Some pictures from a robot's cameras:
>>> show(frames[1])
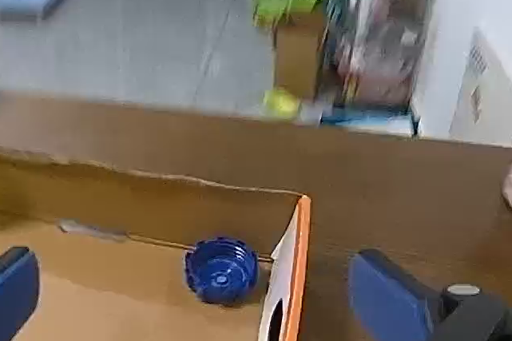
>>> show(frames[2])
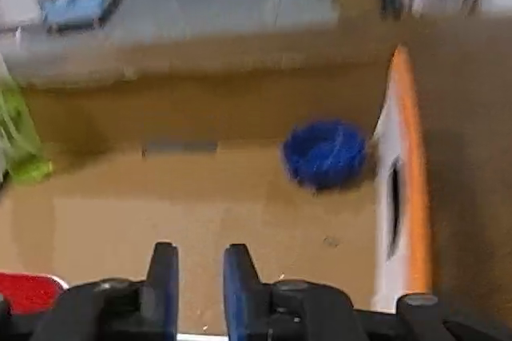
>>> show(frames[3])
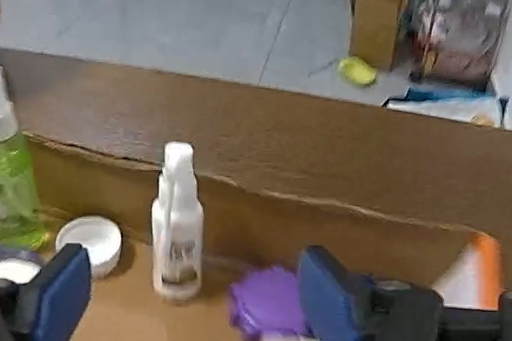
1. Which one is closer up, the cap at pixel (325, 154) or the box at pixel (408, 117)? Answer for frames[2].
The box
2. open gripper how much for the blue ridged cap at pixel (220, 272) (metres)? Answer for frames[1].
0.053m
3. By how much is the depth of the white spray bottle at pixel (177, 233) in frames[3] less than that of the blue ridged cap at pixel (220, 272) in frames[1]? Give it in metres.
0.106m
